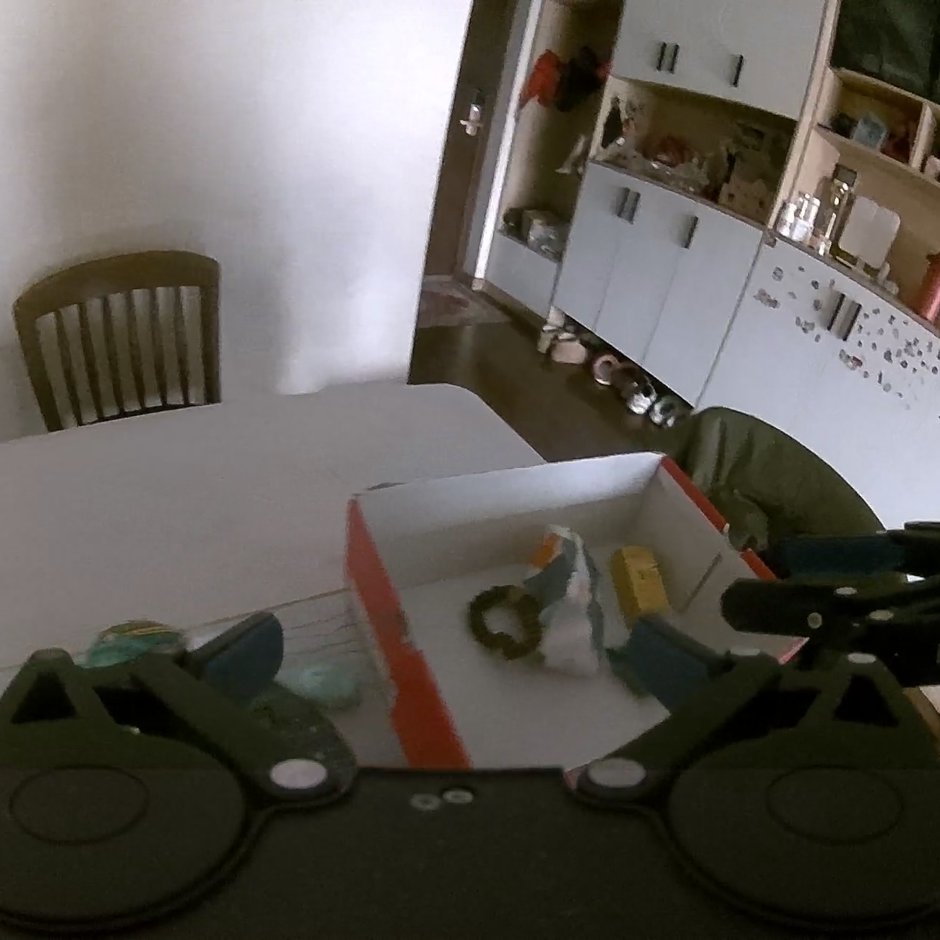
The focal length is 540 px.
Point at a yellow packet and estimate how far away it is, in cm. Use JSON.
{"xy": [641, 586], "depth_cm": 43.1}
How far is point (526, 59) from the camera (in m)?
2.184
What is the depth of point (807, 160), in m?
1.356
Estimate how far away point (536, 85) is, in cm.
226.9
